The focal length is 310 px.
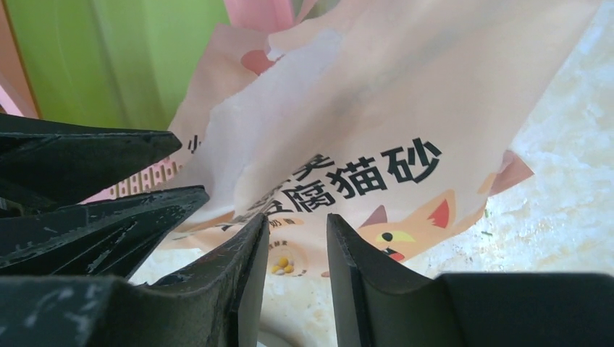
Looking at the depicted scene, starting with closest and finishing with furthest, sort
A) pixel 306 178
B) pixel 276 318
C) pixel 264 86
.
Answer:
pixel 264 86
pixel 306 178
pixel 276 318

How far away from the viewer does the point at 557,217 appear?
0.979ft

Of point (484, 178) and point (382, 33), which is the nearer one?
point (382, 33)

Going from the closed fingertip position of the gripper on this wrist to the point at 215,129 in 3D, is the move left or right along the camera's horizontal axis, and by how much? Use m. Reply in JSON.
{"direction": "left", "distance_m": 0.042}

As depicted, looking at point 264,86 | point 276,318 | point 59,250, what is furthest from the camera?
point 276,318

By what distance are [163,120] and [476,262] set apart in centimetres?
38.7

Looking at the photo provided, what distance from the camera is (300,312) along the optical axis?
378mm

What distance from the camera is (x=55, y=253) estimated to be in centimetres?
11.4

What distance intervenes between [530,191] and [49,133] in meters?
0.369

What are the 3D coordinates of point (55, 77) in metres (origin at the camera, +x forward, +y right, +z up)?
(0.338, -0.276, 0.107)

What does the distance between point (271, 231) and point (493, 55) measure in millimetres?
168

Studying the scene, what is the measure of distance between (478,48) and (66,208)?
6.65 inches

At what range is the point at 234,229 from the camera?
8.47 inches

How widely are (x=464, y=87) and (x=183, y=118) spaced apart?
0.180m

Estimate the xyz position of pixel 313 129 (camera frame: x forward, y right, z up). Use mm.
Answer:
(145, 3, 21)

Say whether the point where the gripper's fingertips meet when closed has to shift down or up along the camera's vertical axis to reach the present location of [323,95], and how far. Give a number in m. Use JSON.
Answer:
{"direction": "up", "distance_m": 0.055}

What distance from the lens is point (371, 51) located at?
0.124 metres

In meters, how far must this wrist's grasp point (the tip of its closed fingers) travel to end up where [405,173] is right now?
0.062

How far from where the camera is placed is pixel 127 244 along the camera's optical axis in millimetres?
141

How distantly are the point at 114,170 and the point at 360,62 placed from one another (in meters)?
0.139

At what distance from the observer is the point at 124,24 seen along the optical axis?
1.214 ft

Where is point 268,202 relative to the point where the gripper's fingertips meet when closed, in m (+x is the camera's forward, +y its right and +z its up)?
(0.040, -0.020, 0.004)

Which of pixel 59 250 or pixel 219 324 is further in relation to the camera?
pixel 59 250

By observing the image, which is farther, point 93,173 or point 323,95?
point 93,173

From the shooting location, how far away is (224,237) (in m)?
0.219

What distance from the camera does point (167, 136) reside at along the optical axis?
0.171 meters

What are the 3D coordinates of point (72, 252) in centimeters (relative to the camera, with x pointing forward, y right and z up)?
(12.1, -9.2, -3.0)
